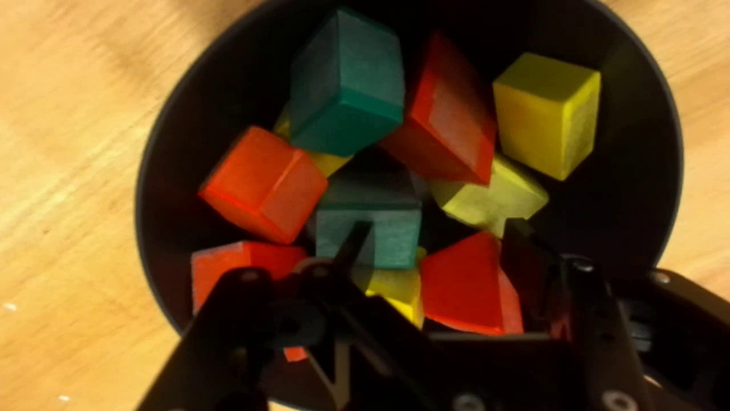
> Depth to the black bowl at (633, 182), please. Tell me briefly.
The camera is separated from the black bowl at (633, 182) by 14.3 centimeters.
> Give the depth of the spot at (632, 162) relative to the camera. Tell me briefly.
The z-distance from the camera to the spot at (632, 162) is 14.0 centimeters.
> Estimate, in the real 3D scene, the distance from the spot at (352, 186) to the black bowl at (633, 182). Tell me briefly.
The distance of the spot at (352, 186) from the black bowl at (633, 182) is about 9.9 centimeters.
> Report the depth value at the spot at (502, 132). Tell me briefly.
From the lens, the spot at (502, 132) is about 16.0 centimeters away.
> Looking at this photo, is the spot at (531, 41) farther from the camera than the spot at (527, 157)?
no
